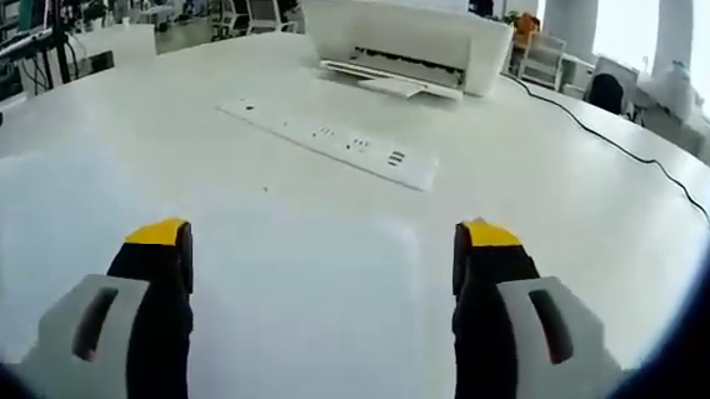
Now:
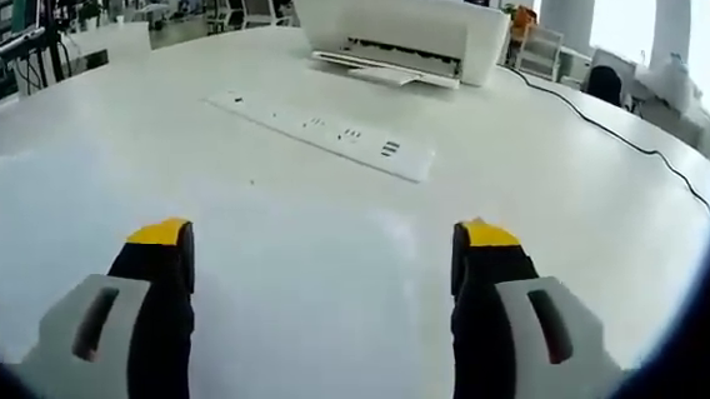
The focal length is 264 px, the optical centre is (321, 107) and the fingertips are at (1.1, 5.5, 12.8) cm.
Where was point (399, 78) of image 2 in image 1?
[406, 90]
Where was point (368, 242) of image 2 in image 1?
[375, 245]
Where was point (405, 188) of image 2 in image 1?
[410, 196]
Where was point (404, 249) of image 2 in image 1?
[408, 254]
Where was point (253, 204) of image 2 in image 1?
[259, 210]
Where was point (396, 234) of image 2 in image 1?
[401, 240]
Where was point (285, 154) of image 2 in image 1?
[296, 162]
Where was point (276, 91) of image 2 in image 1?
[286, 100]
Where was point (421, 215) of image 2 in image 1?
[425, 222]
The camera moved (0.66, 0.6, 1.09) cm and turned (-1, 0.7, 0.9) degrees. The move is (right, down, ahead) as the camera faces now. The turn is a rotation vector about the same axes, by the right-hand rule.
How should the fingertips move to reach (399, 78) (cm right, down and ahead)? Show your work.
Match in image 1: (406, 90)
Lens distortion: small
Corrected for the turn = (406, 90) rotated by (1, -0.7, -0.9) degrees = (402, 84)
Parallax in y = 84 - 78 = 6 px, too small to triangulate
Depth ≈ 32.7 cm
Right of the camera ≈ 9.9 cm
Down from the camera ≈ -3.8 cm
From the fingertips = (right, down, depth) - fingertips = (9.9, -3.8, 32.7) - (1.1, 5.5, 12.8) = (8.8, -9.3, 19.9) cm
Between the fingers? no
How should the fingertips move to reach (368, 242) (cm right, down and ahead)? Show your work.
Match in image 1: (375, 245)
Lens distortion: too large to triangulate
Depth ≈ 14.7 cm
Right of the camera ≈ 2.9 cm
Down from the camera ≈ 8.3 cm
From the fingertips = (right, down, depth) - fingertips = (2.9, 8.3, 14.7) - (1.1, 5.5, 12.8) = (1.8, 2.8, 1.9) cm
Between the fingers? no
